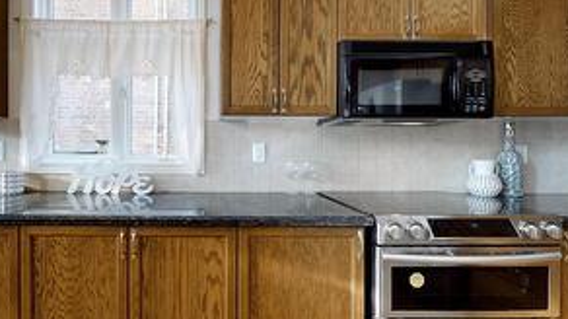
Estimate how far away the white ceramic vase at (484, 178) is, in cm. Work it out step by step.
Opposite edges: (484, 159), (484, 198)
Physical span: about 20.8 cm
Span in the image = 198 - 159 = 39 px
Focal length: about 560 px
Distance from the camera = focal length * physical span / span in the image = 560 * 20.8 / 39 = 298.7 cm
